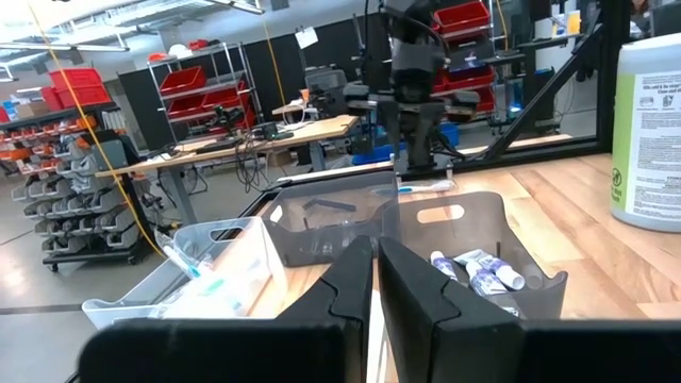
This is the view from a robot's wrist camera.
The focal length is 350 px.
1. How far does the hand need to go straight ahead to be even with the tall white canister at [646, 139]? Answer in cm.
About 28.5 centimetres, forward only.
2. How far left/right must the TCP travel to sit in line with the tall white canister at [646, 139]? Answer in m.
About 0.328 metres to the right.
